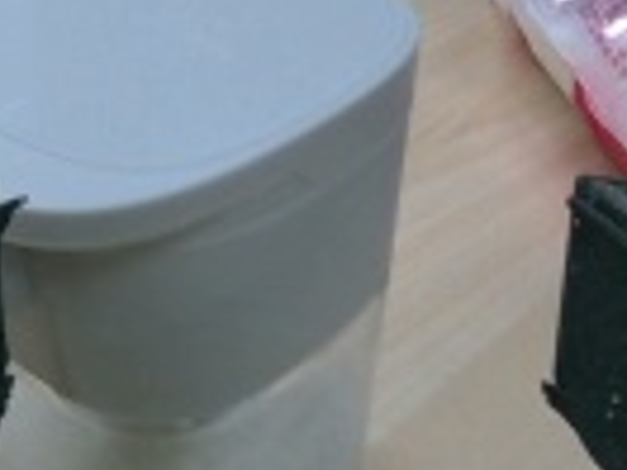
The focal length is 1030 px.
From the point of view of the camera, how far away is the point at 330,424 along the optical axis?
196 millimetres

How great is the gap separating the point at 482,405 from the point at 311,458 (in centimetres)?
7.3

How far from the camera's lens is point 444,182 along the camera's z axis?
1.073 ft

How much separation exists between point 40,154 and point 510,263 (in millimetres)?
184

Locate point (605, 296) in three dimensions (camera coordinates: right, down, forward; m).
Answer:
(0.026, 0.005, 0.097)

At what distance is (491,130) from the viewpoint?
351 mm

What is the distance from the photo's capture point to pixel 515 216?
0.317m

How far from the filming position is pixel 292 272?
155mm

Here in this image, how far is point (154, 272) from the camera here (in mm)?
143

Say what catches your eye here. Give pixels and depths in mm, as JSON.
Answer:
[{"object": "container", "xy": [149, 296], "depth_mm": 145}]

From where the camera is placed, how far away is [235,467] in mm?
176

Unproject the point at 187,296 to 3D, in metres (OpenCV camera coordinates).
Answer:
(-0.018, 0.009, 0.147)

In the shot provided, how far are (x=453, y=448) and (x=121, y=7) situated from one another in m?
0.132

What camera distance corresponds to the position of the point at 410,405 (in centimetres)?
25.5

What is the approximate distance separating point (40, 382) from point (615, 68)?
0.223 m
